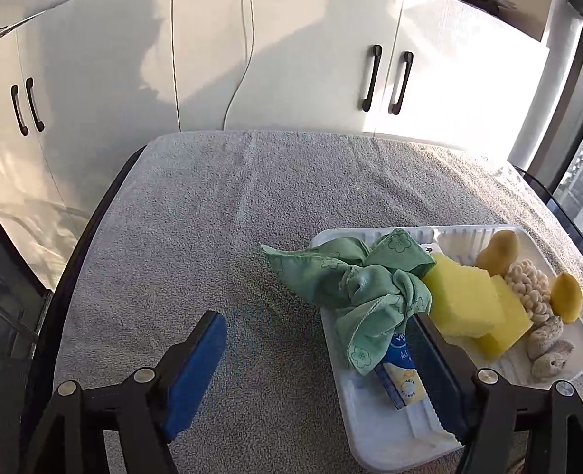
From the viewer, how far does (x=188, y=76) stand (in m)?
0.439

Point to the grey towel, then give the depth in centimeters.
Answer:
(222, 231), 28.8 centimeters

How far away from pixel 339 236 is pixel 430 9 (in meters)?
0.454

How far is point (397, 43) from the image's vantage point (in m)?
0.408

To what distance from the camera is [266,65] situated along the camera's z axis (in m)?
0.438

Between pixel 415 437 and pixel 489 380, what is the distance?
0.135 meters

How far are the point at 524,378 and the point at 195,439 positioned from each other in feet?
0.898

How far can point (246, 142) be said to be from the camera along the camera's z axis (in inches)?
16.48

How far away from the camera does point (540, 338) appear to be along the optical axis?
0.181 meters

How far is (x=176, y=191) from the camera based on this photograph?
33.1 cm

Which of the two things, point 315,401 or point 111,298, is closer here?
point 315,401

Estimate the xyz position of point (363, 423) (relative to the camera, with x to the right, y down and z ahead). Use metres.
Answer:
(0.047, 0.127, 0.165)

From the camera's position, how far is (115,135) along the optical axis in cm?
50.1

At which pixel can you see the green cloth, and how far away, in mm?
(364, 288), 164 mm

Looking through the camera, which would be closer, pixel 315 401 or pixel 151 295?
pixel 315 401

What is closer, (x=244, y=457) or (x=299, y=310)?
(x=244, y=457)

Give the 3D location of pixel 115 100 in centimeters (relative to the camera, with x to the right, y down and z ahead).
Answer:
(-34.6, -26.2, 44.8)

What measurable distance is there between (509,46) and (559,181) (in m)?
0.397

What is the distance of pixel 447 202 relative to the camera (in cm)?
34.9
